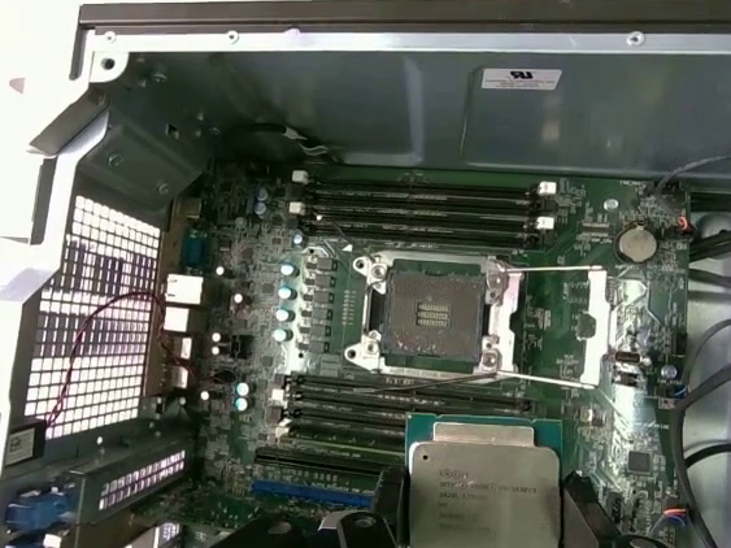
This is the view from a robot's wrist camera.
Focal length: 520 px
Next, the distance between the cpu @ (484, 505) and pixel (169, 500).
=> 17.7 cm
I want the depth gap: how far behind the cpu @ (484, 505) is pixel (596, 94)?
=> 5.7 cm
Is pixel (642, 148) more in the foreground than pixel (221, 12)?
=> no
Range to pixel (318, 473)?
=> 27.0 cm
For this image, determine the depth of pixel (188, 333).
=> 27.4 cm
Could you estimate how far pixel (169, 500) is from the camera?
=> 24.8 cm
Range to pixel (522, 255)?
=> 27.1 cm
How far is pixel (522, 255) located from pixel (596, 94)?
=> 9.6 cm
